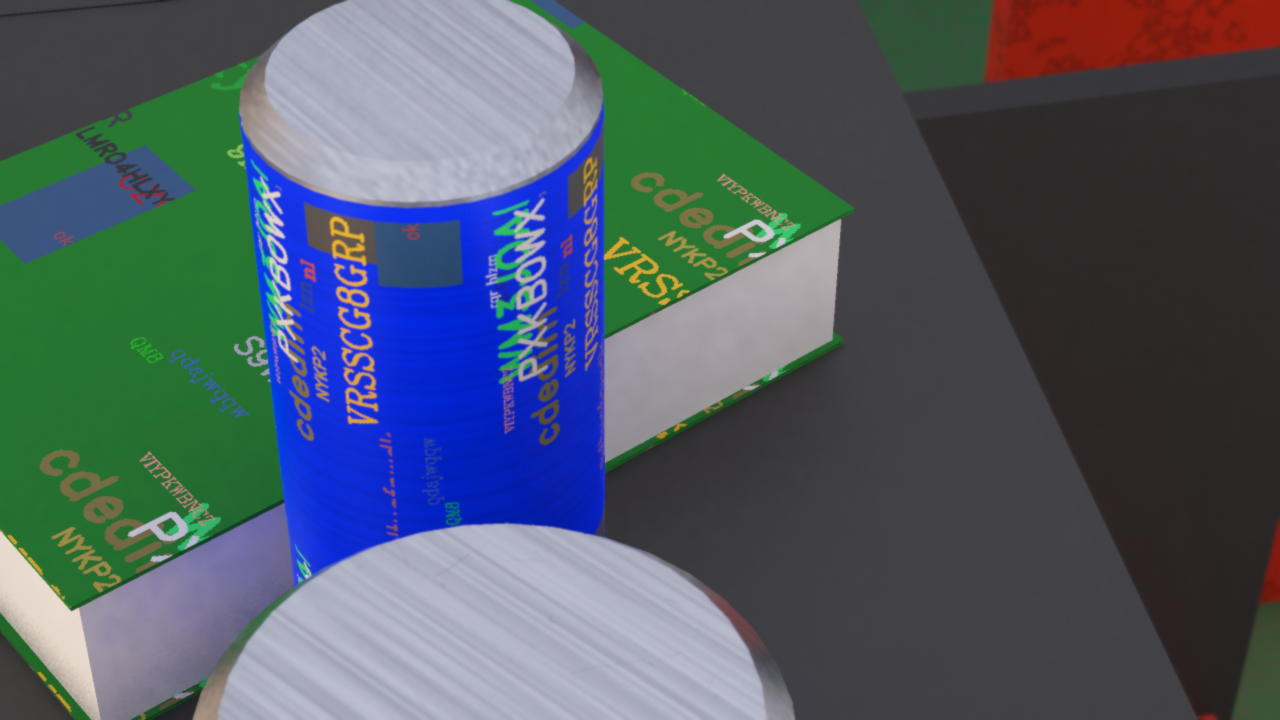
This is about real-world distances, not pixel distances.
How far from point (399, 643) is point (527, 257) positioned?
71 millimetres

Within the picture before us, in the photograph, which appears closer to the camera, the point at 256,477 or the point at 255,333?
the point at 256,477

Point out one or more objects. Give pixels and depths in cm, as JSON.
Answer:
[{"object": "can", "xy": [429, 271], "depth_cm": 35.5}]

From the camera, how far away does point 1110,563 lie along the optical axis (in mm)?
477

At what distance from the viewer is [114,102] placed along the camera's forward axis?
1.943ft

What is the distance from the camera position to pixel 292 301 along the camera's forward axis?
14.50 inches

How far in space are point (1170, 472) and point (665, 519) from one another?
780mm

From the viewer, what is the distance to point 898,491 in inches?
19.38

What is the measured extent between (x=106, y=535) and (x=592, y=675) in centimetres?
15.1

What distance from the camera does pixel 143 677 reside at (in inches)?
17.36

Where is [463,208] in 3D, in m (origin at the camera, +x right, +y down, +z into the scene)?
(-0.025, -0.021, 0.349)

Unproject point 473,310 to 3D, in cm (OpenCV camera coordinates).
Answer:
(-2.4, -0.7, 36.1)

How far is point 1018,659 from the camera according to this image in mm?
458

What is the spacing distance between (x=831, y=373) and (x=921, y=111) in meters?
0.550

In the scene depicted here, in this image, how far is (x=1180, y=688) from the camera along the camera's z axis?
1.487ft

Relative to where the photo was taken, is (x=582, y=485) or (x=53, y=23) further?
(x=53, y=23)

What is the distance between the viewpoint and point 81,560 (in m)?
0.426

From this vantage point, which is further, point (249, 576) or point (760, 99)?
point (760, 99)
